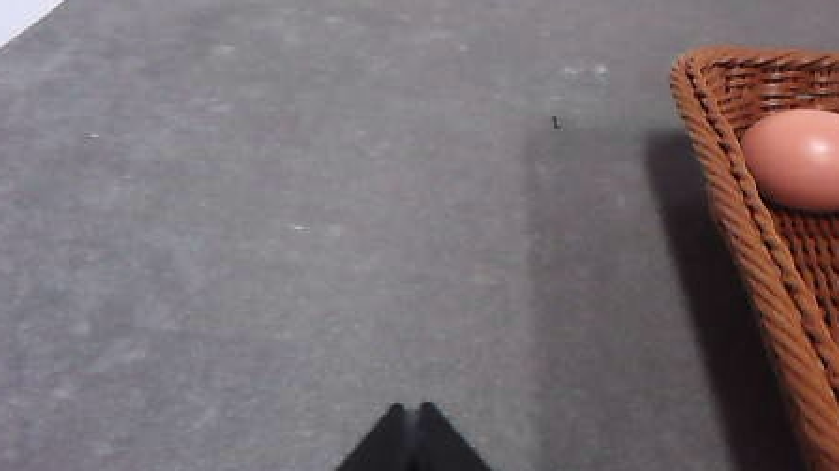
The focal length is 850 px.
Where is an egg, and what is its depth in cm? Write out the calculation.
Location: (815, 160)
Edges: (815, 109), (815, 211)
Span in pixels = 211 - 109 = 102 px
Actual span ≈ 4.3 cm
Distance from the camera = focal length × actual span / span in pixels = 850 × 4.3 / 102 = 35.8 cm
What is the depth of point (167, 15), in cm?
60.1
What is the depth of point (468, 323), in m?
0.33
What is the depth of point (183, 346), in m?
0.31
